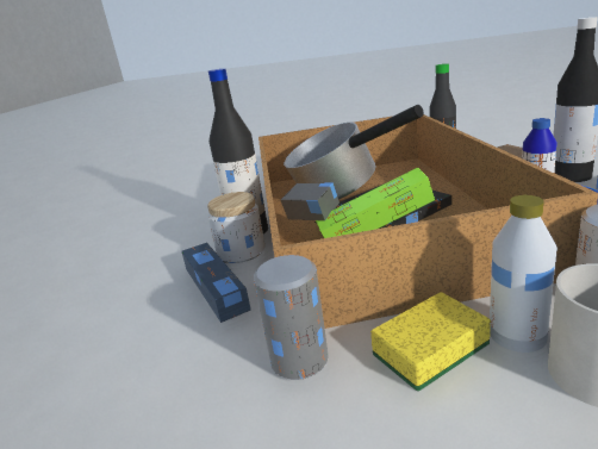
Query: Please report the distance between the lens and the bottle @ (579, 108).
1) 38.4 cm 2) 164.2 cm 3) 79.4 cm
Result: 3)
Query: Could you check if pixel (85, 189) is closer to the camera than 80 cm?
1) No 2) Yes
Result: 1)
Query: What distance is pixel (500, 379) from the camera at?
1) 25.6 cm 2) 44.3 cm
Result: 2)
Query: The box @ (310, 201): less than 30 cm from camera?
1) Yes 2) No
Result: 2)
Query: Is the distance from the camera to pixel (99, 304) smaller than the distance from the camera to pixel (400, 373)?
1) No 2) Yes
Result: 1)
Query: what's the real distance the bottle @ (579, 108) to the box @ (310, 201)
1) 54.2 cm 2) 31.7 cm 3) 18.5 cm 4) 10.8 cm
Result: 1)
